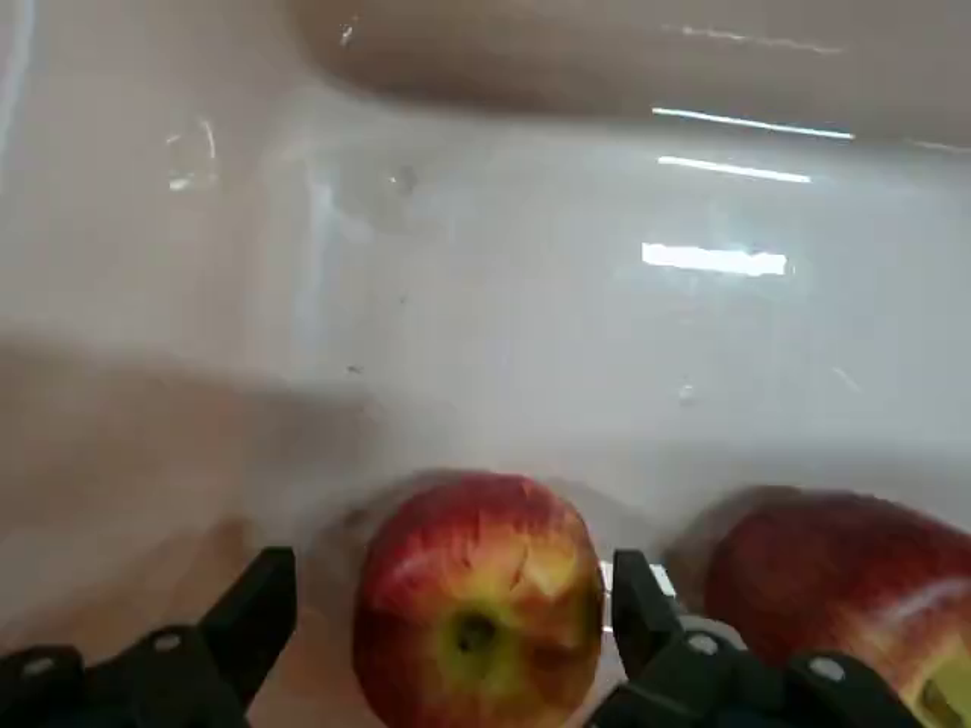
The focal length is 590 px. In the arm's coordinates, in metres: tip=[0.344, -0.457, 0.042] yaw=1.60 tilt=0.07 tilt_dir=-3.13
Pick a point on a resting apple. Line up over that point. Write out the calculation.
Resting apple: at (861, 577)
Spot straight below the gripper: (456, 563)
Offset right in the image ~ 0.095 m
Offset up in the image ~ 0.004 m
Image right, in the arm's axes = (cos(yaw), sin(yaw)) = (cos(1.60), sin(1.60)) = (-0.029, 1.000)
Image up, in the arm's axes = (-sin(yaw), cos(yaw)) = (-1.000, -0.029)
Move = offset right * image right + offset up * image up = 0.095 * (-0.029, 1.000) + 0.004 * (-1.000, -0.029) = (-0.007, 0.095) m
Goal = tip + move = (0.344, -0.457) + (-0.007, 0.095) = (0.337, -0.362) m
Distance to move = sqrt((-0.007)**2 + 0.095**2) = 0.095 m
Already lined up (within 0.02 m)? 0.095 >= 0.02, so no
